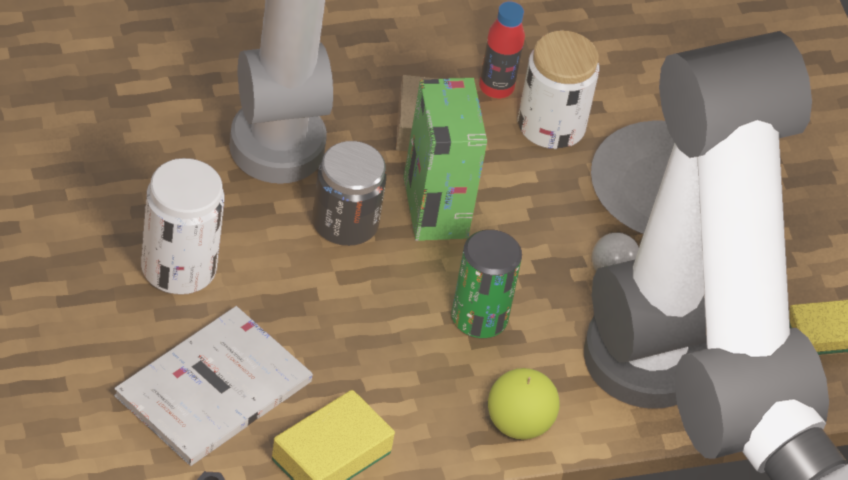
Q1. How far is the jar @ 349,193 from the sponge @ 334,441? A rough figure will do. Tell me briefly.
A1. They're about 0.3 metres apart.

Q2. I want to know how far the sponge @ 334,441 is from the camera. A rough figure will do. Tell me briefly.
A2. Somewhere near 3.7 metres.

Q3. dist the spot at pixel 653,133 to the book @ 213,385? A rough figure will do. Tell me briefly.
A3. That's roughly 0.7 metres.

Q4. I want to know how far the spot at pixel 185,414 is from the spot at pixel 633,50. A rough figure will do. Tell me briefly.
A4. Approximately 0.8 metres.

